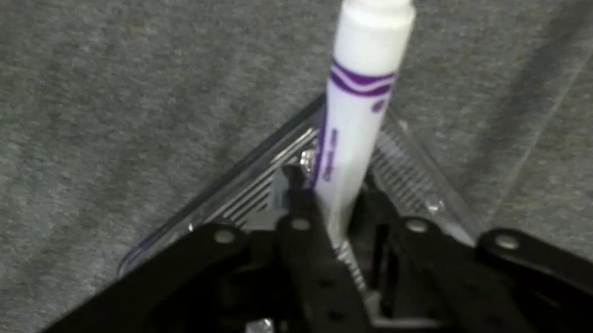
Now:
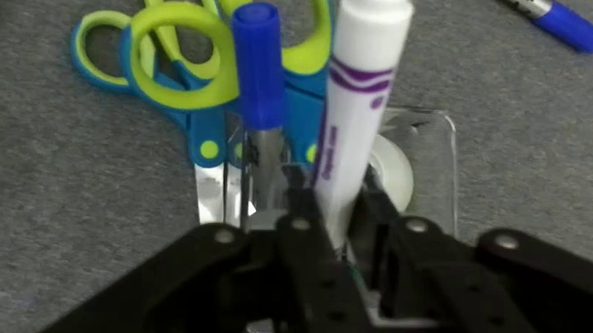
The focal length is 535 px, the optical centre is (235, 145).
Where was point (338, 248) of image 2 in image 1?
moved
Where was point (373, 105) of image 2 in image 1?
moved
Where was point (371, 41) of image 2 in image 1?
moved
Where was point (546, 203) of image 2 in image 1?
out of view
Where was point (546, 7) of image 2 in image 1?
out of view
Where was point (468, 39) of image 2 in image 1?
out of view
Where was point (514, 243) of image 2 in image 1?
on the gripper
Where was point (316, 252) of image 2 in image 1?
on the gripper
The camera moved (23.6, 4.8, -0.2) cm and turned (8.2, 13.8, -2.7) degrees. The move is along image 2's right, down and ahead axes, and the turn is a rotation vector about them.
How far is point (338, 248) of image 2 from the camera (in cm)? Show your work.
Match in image 1: it moved, so can't triangulate
Depth by eye ~ 16.0 cm
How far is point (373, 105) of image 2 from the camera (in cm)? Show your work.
Match in image 1: it moved, so can't triangulate
Depth by eye ~ 12.4 cm
